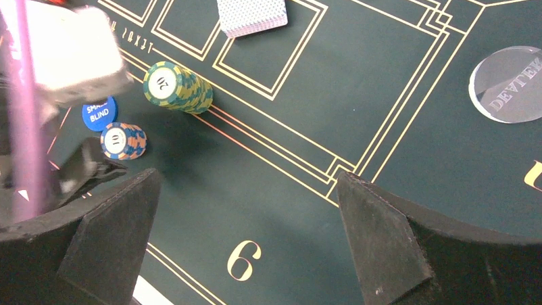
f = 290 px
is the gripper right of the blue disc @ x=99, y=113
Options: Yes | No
Yes
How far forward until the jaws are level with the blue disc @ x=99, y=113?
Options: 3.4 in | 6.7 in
6.7 in
